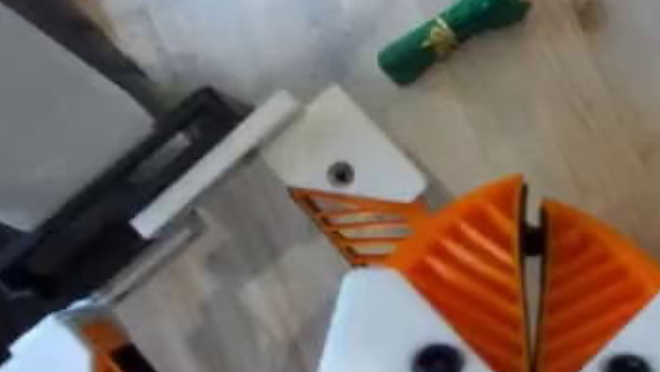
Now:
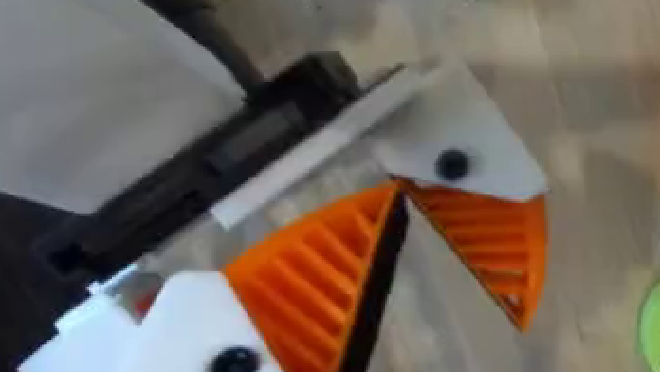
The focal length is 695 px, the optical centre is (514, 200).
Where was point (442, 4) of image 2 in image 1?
[376, 98]
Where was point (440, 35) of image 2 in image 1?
[375, 123]
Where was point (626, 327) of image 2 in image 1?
out of view
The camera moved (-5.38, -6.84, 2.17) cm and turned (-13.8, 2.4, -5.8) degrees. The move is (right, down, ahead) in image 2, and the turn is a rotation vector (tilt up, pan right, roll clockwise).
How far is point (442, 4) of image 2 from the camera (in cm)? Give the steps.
Same point in image 1: (376, 98)
Lens distortion: small
Without the rotation = (376, 98) rotated by (13.8, -2.4, 5.8) degrees = (355, -101)
Parallax in y = -101 - 4 = -105 px
Pixels from centre = -101 - 200 = -301 px
Depth = (focal length * move down - pixels from centre * move ahead) / parallax = (695 * (-6.84) - (-301) * 2.17) / (-105) = (-4753.8 - (-653.17)) / (-105) = -4100.63 / (-105) = 39.1 cm
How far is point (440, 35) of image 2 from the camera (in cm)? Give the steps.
Same point in image 1: (375, 123)
Lens distortion: small
Without the rotation = (375, 123) rotated by (13.8, -2.4, 5.8) degrees = (353, -73)
Parallax in y = -73 - 35 = -108 px
Pixels from centre = -73 - 200 = -273 px
Depth = (focal length * move down - pixels from centre * move ahead) / parallax = (695 * (-6.84) - (-273) * 2.17) / (-108) = (-4753.8 - (-592.41)) / (-108) = -4161.39 / (-108) = 38.5 cm
